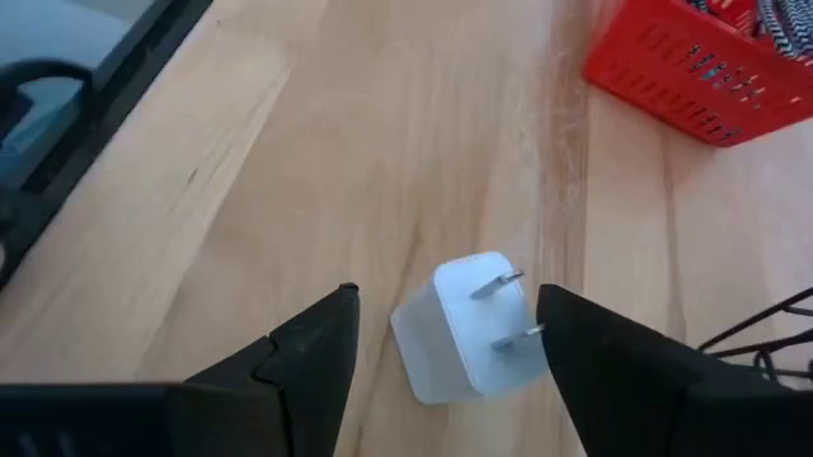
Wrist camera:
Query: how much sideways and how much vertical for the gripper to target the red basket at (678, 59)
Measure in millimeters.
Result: right: 112, then up: 63
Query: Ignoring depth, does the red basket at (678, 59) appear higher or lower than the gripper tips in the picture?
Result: higher
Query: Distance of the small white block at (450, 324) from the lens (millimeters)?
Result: 95
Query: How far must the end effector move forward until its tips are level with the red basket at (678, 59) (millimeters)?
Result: 105
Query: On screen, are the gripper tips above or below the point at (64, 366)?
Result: above
